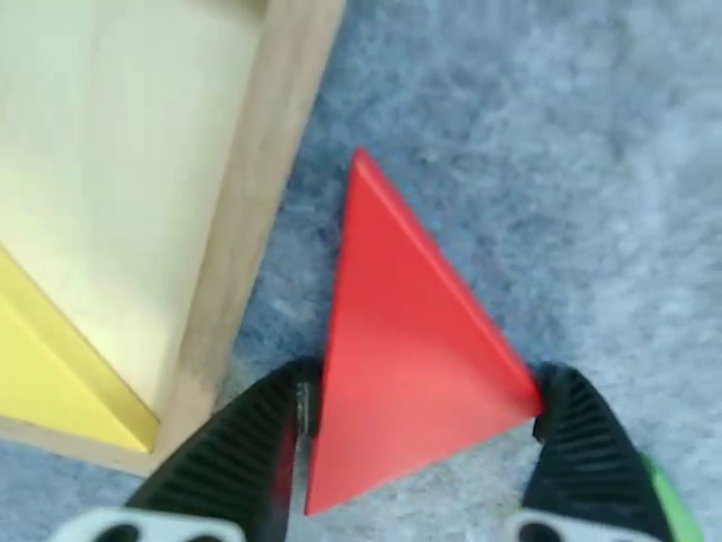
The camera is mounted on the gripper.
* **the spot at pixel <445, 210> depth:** 9 cm
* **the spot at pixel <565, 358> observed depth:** 11 cm
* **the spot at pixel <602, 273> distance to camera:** 10 cm
